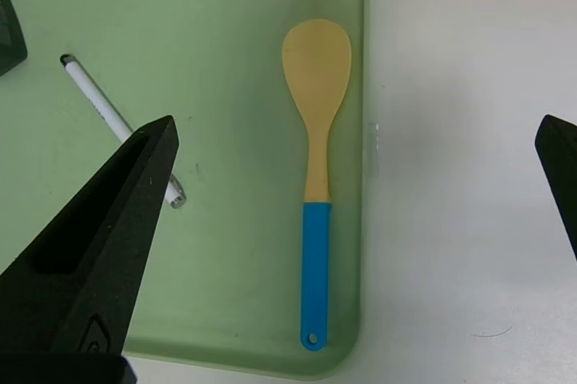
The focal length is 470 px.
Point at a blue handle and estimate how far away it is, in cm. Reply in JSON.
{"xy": [315, 230], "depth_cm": 25.4}
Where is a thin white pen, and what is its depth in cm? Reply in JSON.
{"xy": [83, 80], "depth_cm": 31.5}
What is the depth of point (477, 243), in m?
0.249
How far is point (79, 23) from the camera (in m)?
0.331
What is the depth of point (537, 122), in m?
0.248
